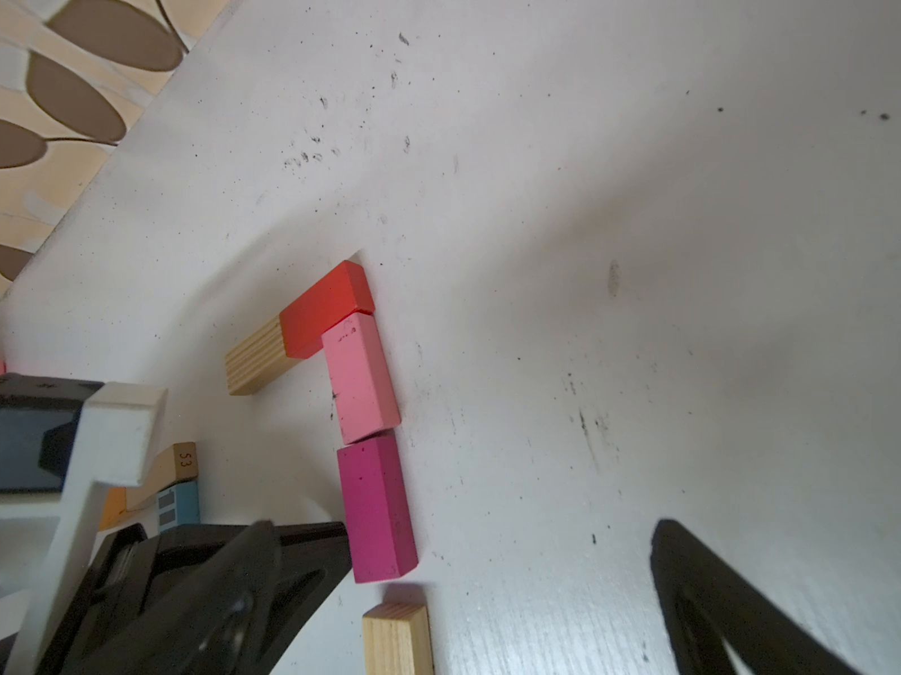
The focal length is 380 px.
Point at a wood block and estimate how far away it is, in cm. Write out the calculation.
Position in the image: (255, 361)
Opposite edges: (244, 340), (272, 380)
Span in pixels = sqrt((272 - 244)**2 + (380 - 340)**2) = 49 px
Actual span ~ 3.1 cm
Distance = focal length * actual span / span in pixels = 380 * 3.1 / 49 = 24.0 cm
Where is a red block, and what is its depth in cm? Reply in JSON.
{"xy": [329, 306], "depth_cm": 21.8}
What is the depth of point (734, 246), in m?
0.15
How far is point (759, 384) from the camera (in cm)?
13.8
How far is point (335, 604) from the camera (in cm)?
21.3
